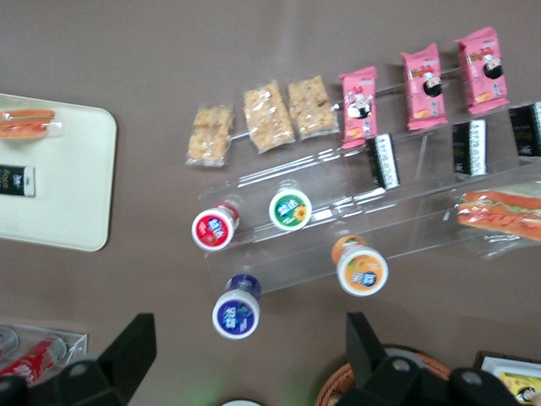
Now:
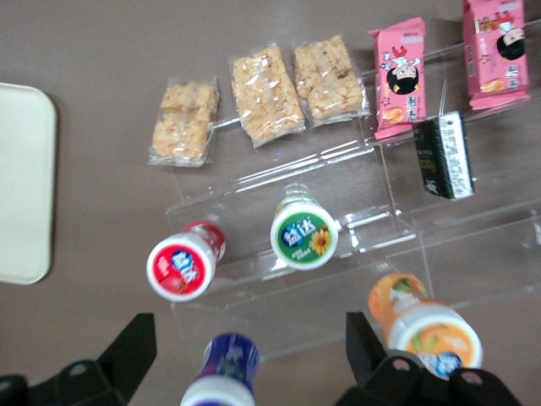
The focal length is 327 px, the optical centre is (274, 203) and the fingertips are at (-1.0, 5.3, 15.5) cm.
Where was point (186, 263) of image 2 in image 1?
[217, 226]
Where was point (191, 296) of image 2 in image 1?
[219, 247]
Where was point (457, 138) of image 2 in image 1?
[388, 149]
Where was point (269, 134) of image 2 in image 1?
[270, 144]
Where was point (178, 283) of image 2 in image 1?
[211, 239]
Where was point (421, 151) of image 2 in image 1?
[369, 158]
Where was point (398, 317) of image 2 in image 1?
[343, 253]
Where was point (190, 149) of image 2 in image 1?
[215, 154]
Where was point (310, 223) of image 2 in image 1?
[294, 201]
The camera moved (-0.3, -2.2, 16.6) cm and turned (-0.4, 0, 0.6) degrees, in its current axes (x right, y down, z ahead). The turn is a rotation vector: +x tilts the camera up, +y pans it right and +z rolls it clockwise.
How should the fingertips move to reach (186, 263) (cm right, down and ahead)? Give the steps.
Match in image 1: (217, 226)
Lens distortion: small
Corrected for the turn = (217, 226) rotated by (0.4, 0, -0.6) degrees = (217, 224)
Disparity in y = 224 − 263 = -39 px
Pixels from centre = 224 − 203 = 21 px
Depth = (focal length × move down − pixels from centre × move ahead) / disparity = (327 × (-2.2) − 21 × 16.6) / (-39) = (-719.4 − 348.6) / (-39) = -1068 / (-39) = 27.4 cm
Right of the camera = (x − centre x) × depth / focal length = (186 − 274) × 27.4 / 327 = -7.4 cm
Down from the camera = (y − centre y) × depth / focal length = (263 − 203) × 27.4 / 327 = 5.0 cm
Offset = (right, down, depth) − fingertips = (-7.4, 5.0, 27.4) − (-1.0, 5.3, 15.5) = (-6.4, -0.3, 11.9) cm
If I closed now, would that point be between the fingertips? no
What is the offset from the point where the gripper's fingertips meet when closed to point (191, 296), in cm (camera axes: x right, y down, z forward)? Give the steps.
Match in image 1: (219, 247)
Lens distortion: small
Corrected for the turn = (219, 247) rotated by (0.4, 0, -0.6) degrees = (220, 245)
Disparity in y = 245 − 296 = -51 px
Pixels from centre = 245 − 203 = 42 px
Depth = (focal length × move down − pixels from centre × move ahead) / disparity = (327 × (-2.2) − 42 × 16.6) / (-51) = (-719.4 − 697.2) / (-51) = -1416.6 / (-51) = 27.8 cm
Right of the camera = (x − centre x) × depth / focal length = (191 − 274) × 27.8 / 327 = -7.1 cm
Down from the camera = (y − centre y) × depth / focal length = (296 − 203) × 27.8 / 327 = 7.9 cm
Offset = (right, down, depth) − fingertips = (-7.1, 7.9, 27.8) − (-1.0, 5.3, 15.5) = (-6.1, 2.6, 12.3) cm
If I closed now, would that point be between the fingertips? no
